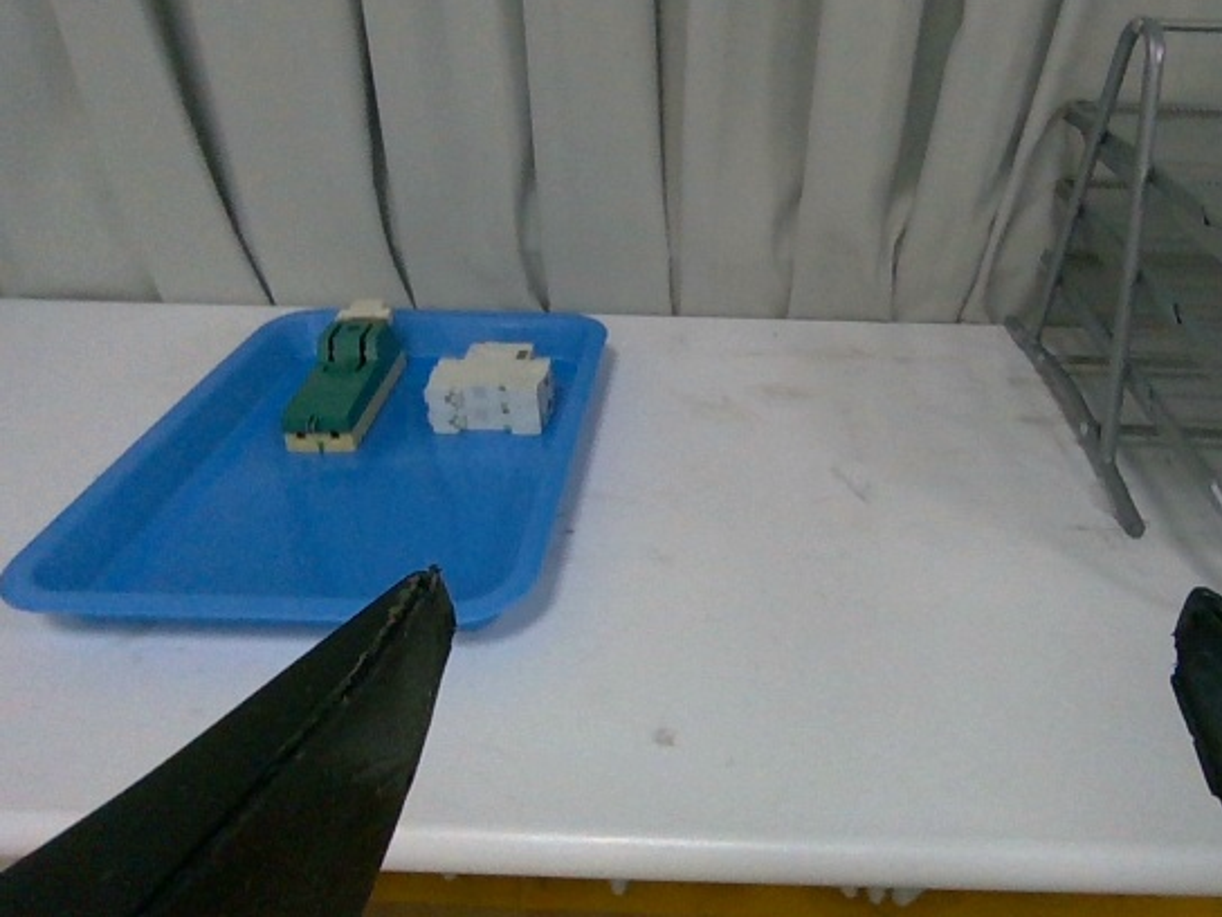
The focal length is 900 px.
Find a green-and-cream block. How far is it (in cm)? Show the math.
Pixel: (344, 380)
Edge pixels: (314, 367), (384, 403)
Apparent size = √((384 − 314)² + (403 − 367)²) = 79 px
Real size ≈ 5.4 cm
Depth = focal length × real size ÷ apparent size = 900 × 5.4 ÷ 79 = 61.5 cm
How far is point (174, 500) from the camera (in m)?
0.539
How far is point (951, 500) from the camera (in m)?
0.554
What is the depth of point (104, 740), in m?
0.394
